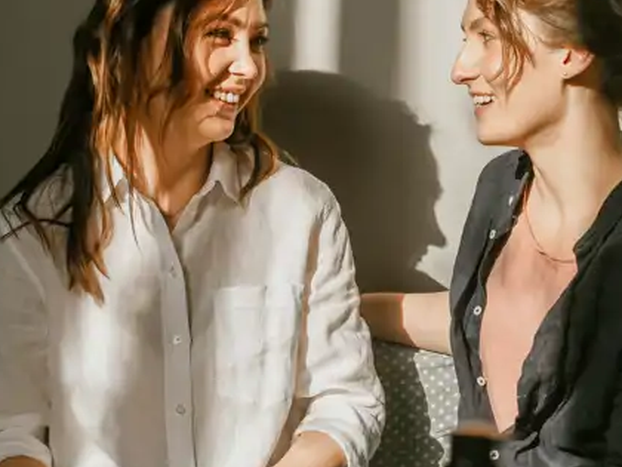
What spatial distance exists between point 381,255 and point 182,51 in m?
0.54

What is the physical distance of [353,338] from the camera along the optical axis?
2.32 m

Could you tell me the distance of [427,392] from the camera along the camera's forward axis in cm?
246

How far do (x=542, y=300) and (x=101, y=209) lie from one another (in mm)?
597

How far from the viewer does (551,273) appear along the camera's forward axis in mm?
2346

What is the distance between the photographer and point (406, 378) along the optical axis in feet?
8.11

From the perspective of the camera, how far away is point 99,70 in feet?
7.71

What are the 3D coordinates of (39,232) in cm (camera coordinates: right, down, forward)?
(-34, 0, 224)

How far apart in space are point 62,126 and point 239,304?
34cm

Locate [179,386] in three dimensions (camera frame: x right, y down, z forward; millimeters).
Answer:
(-168, 197, 2265)

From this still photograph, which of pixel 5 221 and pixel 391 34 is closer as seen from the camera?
pixel 5 221

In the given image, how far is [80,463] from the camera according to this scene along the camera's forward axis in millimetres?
2195

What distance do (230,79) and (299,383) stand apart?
1.35 ft

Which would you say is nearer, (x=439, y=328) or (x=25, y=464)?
(x=25, y=464)

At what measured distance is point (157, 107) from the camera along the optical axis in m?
2.33

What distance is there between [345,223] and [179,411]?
1.82ft

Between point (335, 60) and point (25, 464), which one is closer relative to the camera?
point (25, 464)

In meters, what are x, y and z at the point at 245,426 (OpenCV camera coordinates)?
(-0.08, 0.25, 2.27)

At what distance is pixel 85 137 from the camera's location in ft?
7.64

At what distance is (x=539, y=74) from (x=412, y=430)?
0.54 meters

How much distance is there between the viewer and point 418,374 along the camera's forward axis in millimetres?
2471
